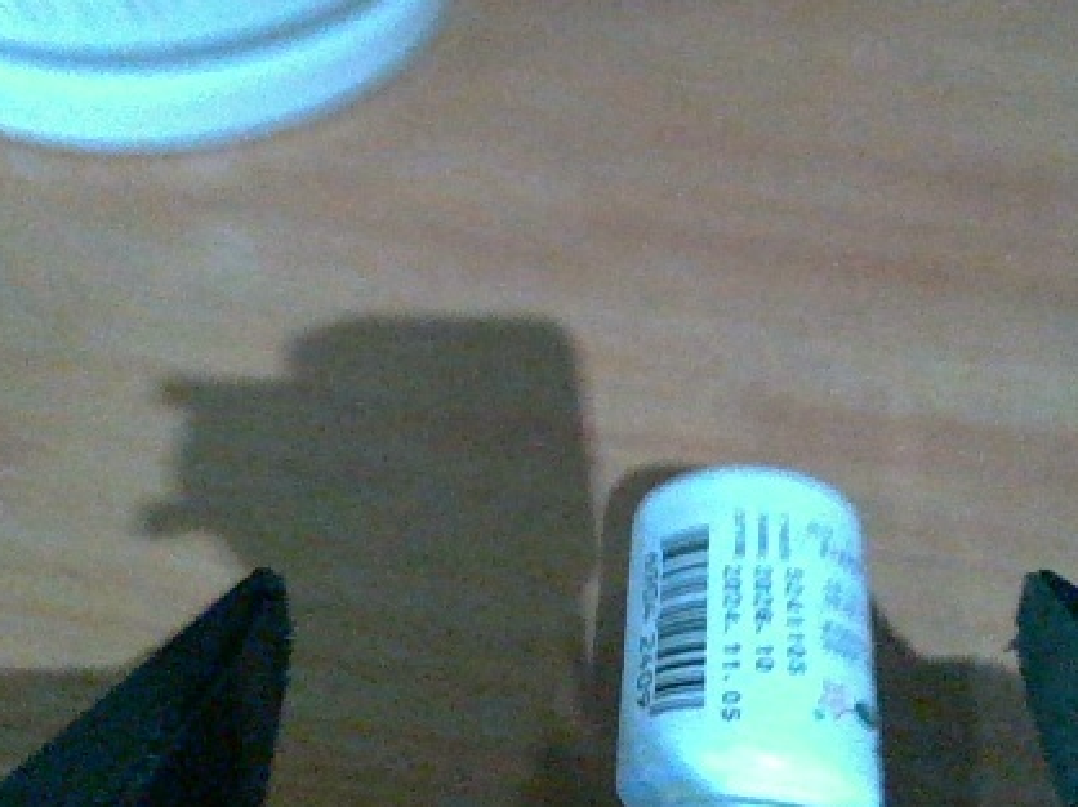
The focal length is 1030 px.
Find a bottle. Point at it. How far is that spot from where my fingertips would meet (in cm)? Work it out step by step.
Where the fingertips would meet: at (643, 611), depth ≈ 10.0 cm
Bottle: at (749, 692), depth ≈ 11.2 cm
Ahead = object depth − fingertip depth = 11.2 − 10.0 = 1.2 cm
Right of the fingertips ≈ 1.2 cm
Down from the fingertips ≈ 1.2 cm
Total distance = √(ahead² + right² + down²) = √(1.2² + 1.2² + 1.2²) = 2.1 cm
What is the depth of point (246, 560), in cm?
15.2
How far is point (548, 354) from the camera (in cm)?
18.2
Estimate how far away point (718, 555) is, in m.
0.12
